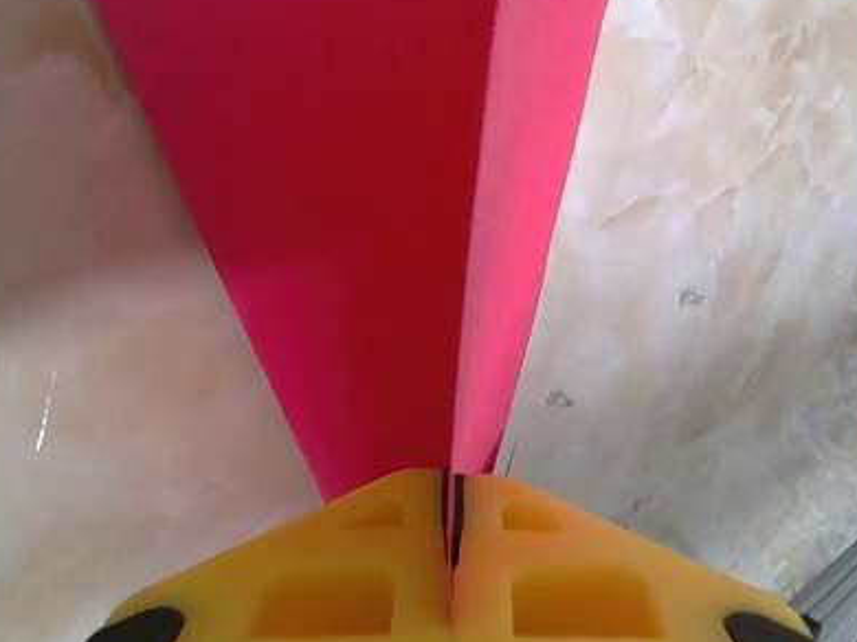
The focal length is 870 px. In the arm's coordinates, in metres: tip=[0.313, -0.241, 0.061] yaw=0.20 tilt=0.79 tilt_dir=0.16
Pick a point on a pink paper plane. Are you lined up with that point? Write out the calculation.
Pink paper plane: pixel (352, 86)
Going straight down, the gripper lands at: (218, 333)
Offset right in the picture ≈ 0.018 m
Offset up in the picture ≈ 0.035 m
Picture right, in the arm's axes = (cos(yaw), sin(yaw)) = (cos(0.20), sin(0.20)) = (0.980, 0.199)
Picture up, in the arm's axes = (-sin(yaw), cos(yaw)) = (-0.199, 0.980)
Move = offset right × picture right + offset up × picture up = 0.018 × (0.980, 0.199) + 0.035 × (-0.199, 0.980) = (0.011, 0.038) m
Target = tip + move = (0.313, -0.241) + (0.011, 0.038) = (0.324, -0.203) m
Distance to move = √(0.011² + 0.038²) = 0.040 m
Lined up (within 0.02 m)? 0.040 ≥ 0.02, so no
